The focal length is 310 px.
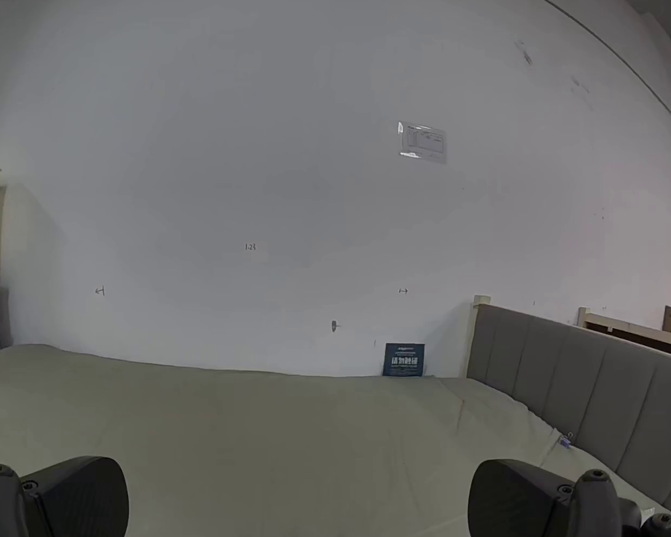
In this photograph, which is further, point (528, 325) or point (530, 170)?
point (530, 170)

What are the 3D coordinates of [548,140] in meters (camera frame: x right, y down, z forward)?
(1.184, -0.740, 1.363)

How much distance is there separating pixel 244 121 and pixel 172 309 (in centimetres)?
80.3

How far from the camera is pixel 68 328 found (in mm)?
978

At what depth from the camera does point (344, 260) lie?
118.0 cm

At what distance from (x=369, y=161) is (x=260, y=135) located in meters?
0.443

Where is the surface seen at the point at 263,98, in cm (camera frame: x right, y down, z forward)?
(-27.5, -70.8, 112.5)

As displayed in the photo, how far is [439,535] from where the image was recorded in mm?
342

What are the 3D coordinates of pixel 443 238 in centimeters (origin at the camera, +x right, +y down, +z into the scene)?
(45.4, -13.3, 124.8)

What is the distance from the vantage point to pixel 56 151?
964 millimetres

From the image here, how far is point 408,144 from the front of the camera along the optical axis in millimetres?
1225

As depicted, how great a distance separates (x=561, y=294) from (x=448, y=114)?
3.542 ft

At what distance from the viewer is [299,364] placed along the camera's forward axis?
3.759 ft

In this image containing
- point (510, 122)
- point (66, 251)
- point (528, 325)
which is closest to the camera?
point (528, 325)

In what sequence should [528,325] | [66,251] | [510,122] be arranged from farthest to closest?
[510,122], [66,251], [528,325]

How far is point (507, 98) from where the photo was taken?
1.314 metres

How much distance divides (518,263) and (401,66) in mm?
1054

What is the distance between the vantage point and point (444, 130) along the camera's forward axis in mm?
1253

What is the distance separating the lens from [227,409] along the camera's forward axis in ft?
2.388

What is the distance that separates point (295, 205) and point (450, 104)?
881 mm

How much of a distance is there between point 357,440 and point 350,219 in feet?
2.630

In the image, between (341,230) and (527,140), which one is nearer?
(341,230)
